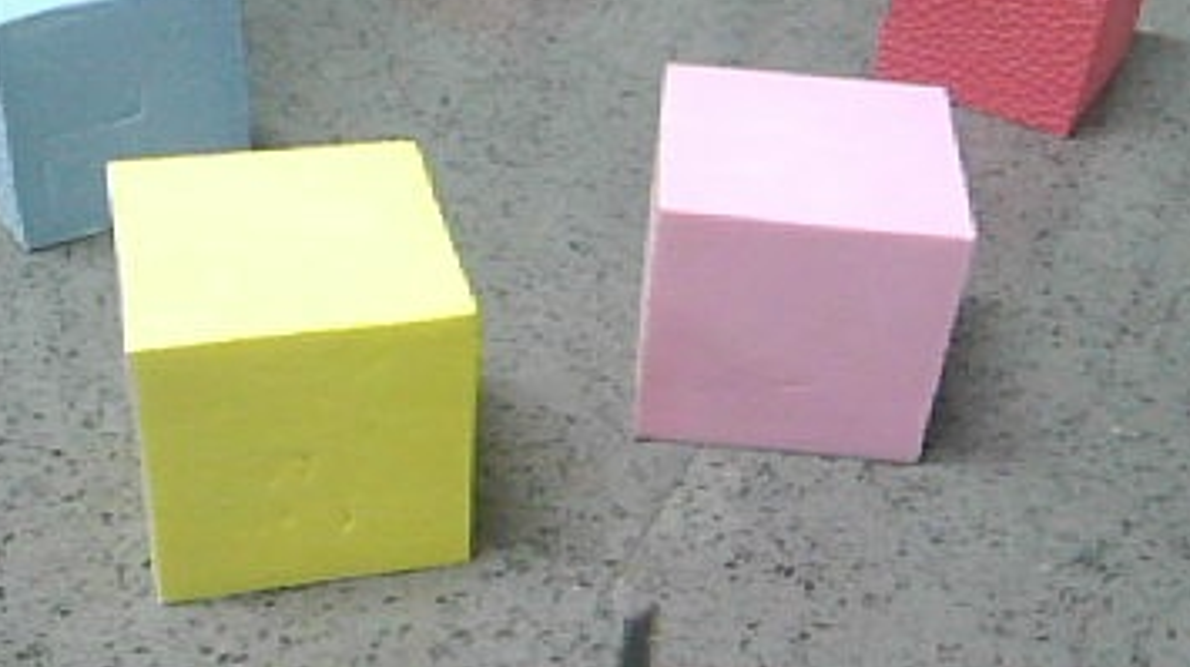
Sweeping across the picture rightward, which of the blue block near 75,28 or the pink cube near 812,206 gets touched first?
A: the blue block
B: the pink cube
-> A: the blue block
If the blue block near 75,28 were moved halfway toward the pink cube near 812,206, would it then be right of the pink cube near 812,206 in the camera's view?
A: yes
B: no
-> B: no
